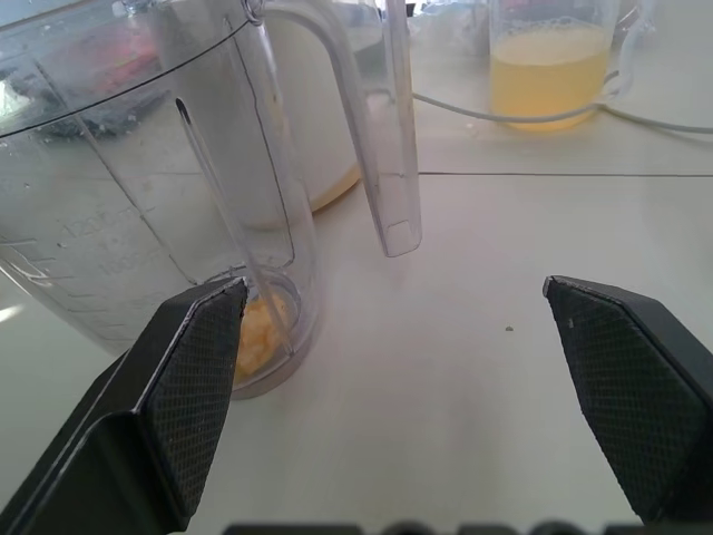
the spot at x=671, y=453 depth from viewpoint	6 cm
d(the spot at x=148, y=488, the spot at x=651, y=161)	33 cm
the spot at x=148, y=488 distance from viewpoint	6 cm
